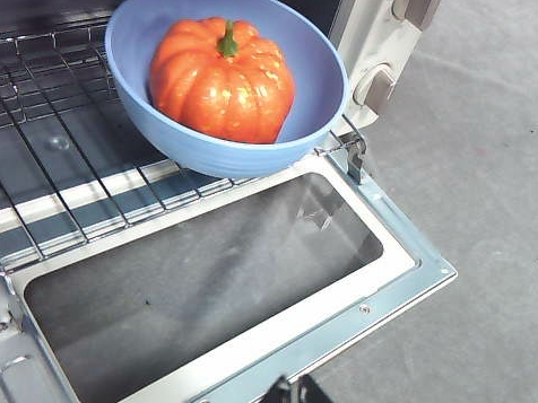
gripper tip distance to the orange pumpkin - 8 inches
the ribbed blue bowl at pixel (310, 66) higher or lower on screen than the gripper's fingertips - higher
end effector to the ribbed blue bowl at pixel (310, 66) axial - 10 inches
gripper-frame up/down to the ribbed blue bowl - 3 inches up
